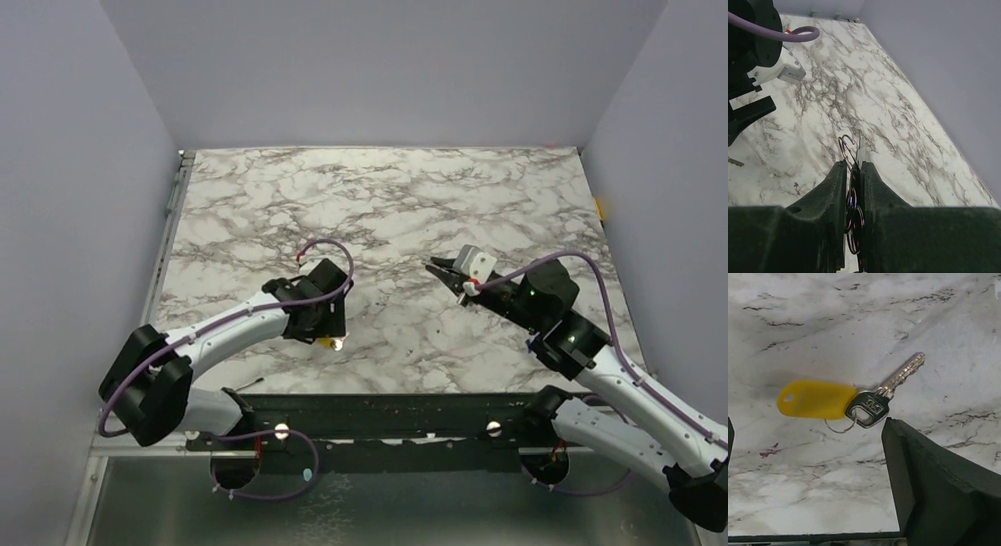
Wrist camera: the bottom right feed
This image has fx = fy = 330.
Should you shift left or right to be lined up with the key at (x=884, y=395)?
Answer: right
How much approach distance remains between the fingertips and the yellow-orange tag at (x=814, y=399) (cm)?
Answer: 2.6
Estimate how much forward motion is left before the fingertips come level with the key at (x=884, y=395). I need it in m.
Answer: 0.032
